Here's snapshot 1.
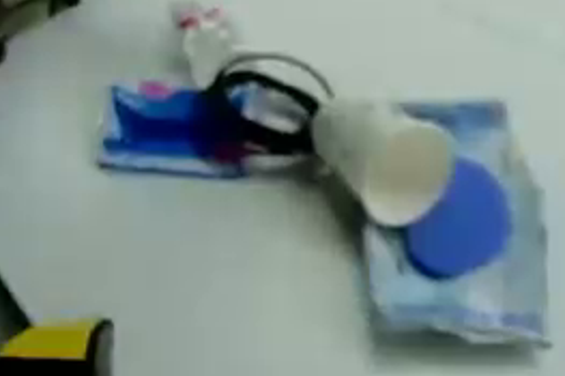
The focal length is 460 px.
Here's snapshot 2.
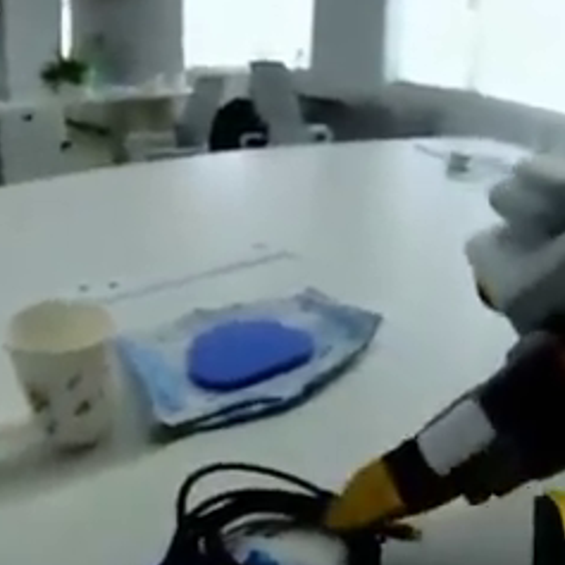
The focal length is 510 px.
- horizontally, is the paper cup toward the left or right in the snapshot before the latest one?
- right
